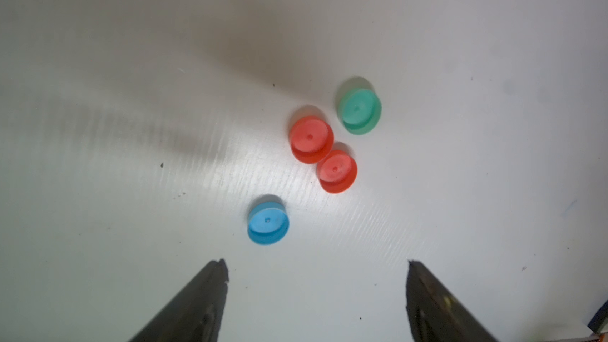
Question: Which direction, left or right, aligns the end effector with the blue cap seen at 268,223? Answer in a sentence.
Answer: From the hand's current position, the blue cap seen at 268,223 is to the left.

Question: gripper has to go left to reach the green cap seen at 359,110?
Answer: No.

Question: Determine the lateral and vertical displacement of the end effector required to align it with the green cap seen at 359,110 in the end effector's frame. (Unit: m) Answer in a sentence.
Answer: The sideways and vertical offset from the gripper's axis to the green cap seen at 359,110 is 0.027 m right and 0.036 m up.

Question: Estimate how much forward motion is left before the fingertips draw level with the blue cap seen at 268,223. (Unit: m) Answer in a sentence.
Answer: The along-axis distance from the fingertips to the blue cap seen at 268,223 works out to 0.053 m.

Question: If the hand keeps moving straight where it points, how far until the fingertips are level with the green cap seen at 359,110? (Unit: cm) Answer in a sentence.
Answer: The forward distance from the fingertips along the gripper's pointing direction to the green cap seen at 359,110 is 7.7 cm.

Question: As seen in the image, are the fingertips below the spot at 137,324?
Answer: No.

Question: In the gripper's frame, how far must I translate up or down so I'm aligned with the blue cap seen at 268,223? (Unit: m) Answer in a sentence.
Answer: The TCP, moving up or down in gripper coordinates to center on the blue cap seen at 268,223, needs to go 0.028 m down.

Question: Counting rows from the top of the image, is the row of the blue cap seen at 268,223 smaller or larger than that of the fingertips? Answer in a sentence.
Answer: The row number is smaller for the blue cap seen at 268,223.

